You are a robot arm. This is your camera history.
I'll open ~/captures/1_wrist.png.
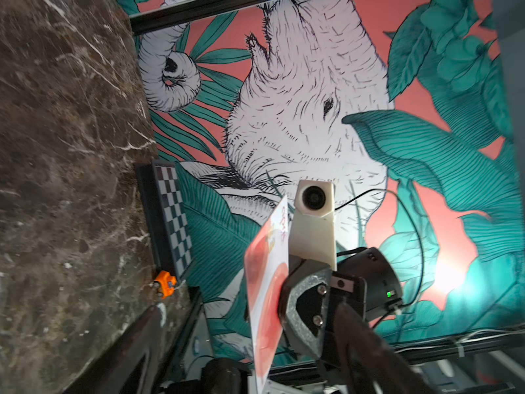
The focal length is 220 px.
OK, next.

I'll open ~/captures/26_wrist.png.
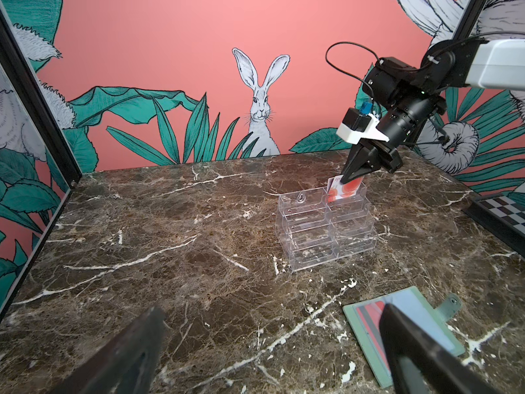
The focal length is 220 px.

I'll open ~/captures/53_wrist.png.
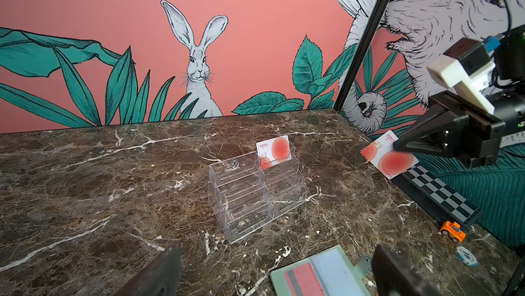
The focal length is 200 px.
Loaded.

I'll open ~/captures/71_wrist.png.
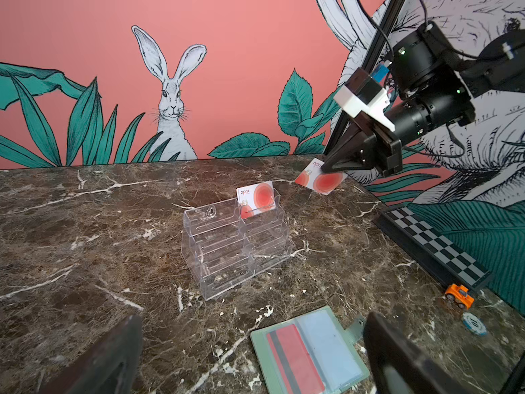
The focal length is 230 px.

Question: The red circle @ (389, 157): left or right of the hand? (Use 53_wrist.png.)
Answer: right

